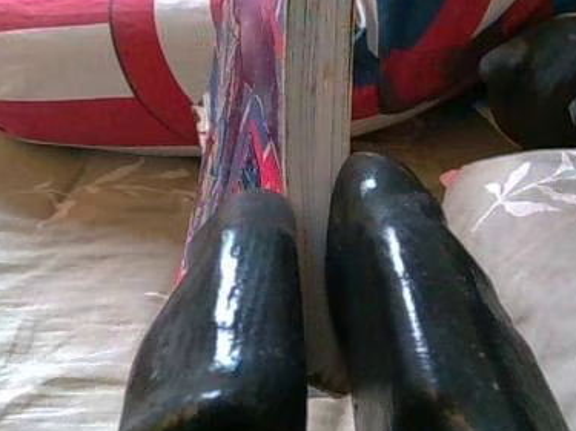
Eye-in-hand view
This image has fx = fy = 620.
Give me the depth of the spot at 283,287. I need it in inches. 2.6 in
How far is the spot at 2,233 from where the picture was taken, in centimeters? 63.9 cm
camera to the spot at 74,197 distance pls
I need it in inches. 27.0 in
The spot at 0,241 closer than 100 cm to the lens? yes
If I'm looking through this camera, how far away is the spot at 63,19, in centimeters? 63.3 cm
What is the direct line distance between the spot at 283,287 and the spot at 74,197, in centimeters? 66.7 cm
